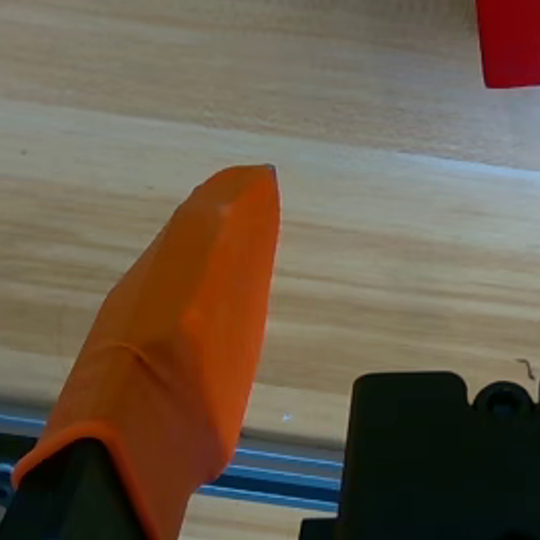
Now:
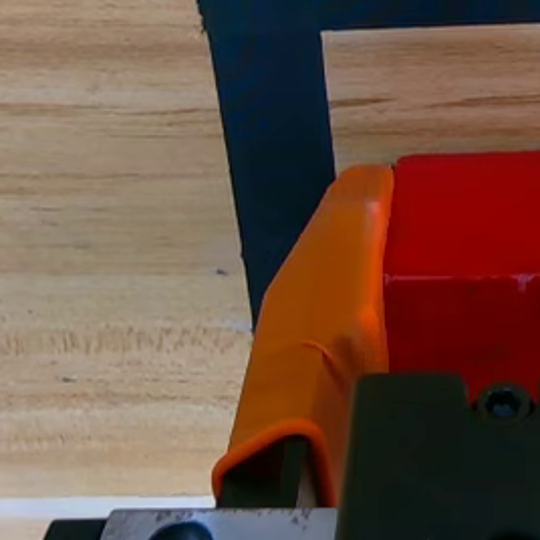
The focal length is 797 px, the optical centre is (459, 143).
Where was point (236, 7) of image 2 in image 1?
out of view
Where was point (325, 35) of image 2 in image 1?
out of view
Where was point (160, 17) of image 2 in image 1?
out of view
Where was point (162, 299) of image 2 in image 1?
out of view
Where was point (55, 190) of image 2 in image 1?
out of view
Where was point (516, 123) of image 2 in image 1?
out of view
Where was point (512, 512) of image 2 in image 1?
on the gripper
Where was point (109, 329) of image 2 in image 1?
out of view
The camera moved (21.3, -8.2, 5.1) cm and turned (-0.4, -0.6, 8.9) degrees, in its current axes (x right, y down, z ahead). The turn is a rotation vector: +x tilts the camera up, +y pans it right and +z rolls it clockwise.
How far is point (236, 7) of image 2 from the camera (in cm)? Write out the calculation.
In image 1: out of view, so can't triangulate
Depth by eye ≈ 13.7 cm
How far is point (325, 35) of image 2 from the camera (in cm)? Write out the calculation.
In image 1: out of view, so can't triangulate
Depth by eye ≈ 13.9 cm
